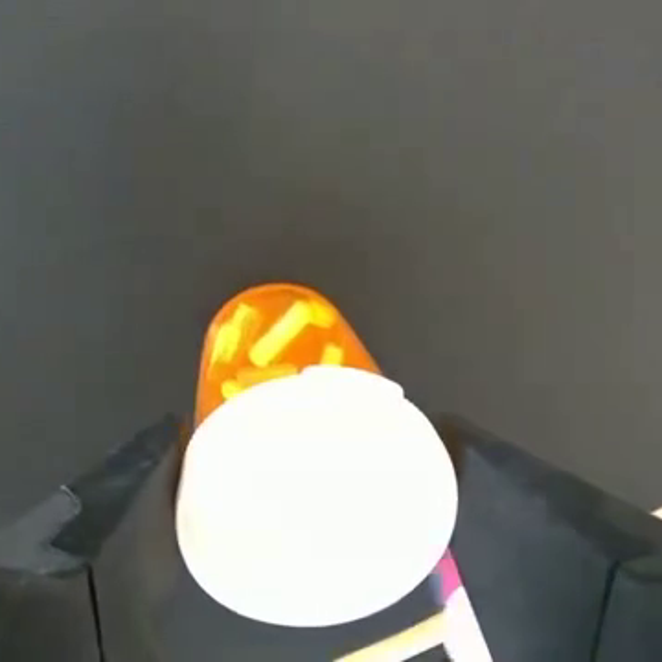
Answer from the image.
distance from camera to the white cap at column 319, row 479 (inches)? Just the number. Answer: 3.6
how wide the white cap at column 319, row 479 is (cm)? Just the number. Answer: 4.3
